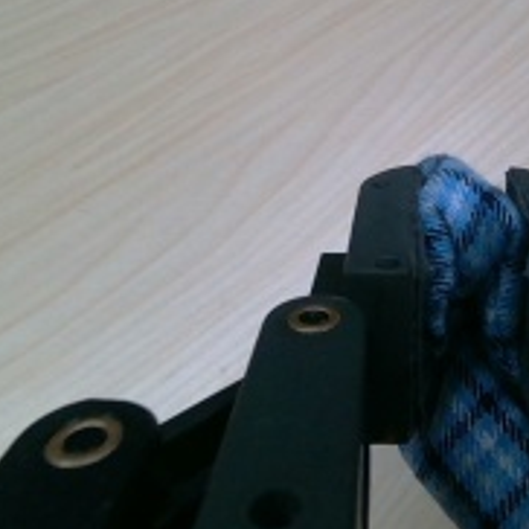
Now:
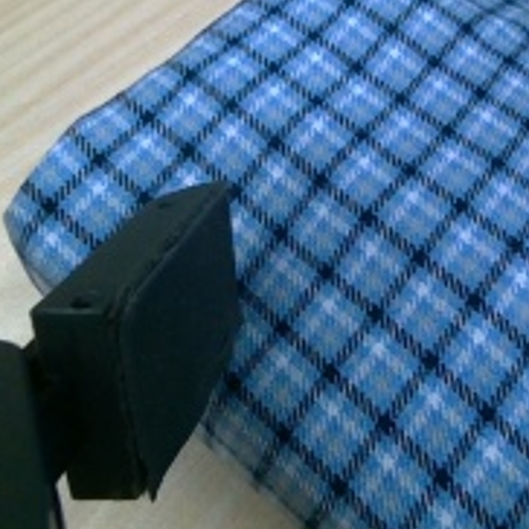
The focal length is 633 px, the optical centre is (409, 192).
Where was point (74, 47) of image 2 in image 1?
[476, 142]
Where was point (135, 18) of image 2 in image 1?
[506, 125]
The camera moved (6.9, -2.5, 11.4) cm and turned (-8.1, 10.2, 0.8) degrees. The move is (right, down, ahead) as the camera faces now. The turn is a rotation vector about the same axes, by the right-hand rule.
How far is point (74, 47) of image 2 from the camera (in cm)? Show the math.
Match in image 1: (476, 142)
Lens distortion: small
Without the rotation = (476, 142) rotated by (8.1, -10.2, -0.8) degrees = (362, 50)
Shift in x = 362 − 74 = 288 px
Pixels from centre = 362 − 409 = -47 px
Depth = (focal length × move right − pixels from centre × move ahead) / shift = (633 × 6.9 − (-47) × 11.4) / 288 = (4367.7 − (-535.8)) / 288 = 4903.5 / 288 = 17.0 cm
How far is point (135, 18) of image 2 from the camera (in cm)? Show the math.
Match in image 1: (506, 125)
Lens distortion: small
Without the rotation = (506, 125) rotated by (8.1, -10.2, -0.8) degrees = (392, 33)
Shift in x = 392 − 135 = 257 px
Pixels from centre = 392 − 409 = -17 px
Depth = (focal length × move right − pixels from centre × move ahead) / shift = (633 × 6.9 − (-17) × 11.4) / 257 = (4367.7 − (-193.8)) / 257 = 4561.5 / 257 = 17.7 cm
